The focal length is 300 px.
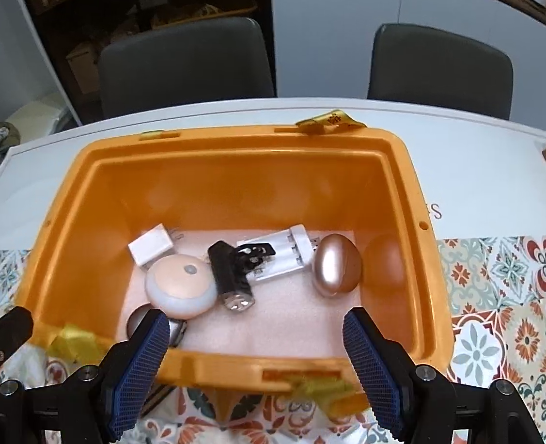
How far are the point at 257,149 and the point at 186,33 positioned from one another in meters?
0.458

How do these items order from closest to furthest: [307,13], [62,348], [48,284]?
[62,348], [48,284], [307,13]

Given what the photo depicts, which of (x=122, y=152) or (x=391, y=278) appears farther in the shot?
(x=122, y=152)

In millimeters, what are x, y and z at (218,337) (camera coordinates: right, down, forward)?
(-53, 114, 278)

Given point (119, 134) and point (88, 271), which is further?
point (119, 134)

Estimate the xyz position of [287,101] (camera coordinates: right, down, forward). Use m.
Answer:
(0.028, -0.219, 0.510)

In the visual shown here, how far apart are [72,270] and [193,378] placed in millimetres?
158

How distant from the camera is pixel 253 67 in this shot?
56.4cm

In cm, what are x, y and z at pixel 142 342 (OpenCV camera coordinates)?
(-4.3, 4.0, 8.7)

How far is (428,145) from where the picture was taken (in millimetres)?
440

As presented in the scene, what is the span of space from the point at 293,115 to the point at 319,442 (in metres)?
0.467

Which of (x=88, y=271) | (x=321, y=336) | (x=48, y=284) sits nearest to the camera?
(x=48, y=284)

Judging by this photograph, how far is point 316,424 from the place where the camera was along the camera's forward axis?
0.768 ft

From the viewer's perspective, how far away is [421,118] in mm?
482

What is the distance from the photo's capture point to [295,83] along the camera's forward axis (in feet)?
3.033

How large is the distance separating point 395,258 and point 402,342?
0.199ft

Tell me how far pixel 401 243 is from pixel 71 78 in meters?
1.334

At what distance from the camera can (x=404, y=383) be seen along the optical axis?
70mm

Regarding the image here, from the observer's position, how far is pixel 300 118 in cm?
48.0

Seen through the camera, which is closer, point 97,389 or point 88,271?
point 97,389

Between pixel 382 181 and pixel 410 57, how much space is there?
1.359 feet

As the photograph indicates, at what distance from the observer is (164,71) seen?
1.818 feet

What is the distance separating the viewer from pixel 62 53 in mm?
835
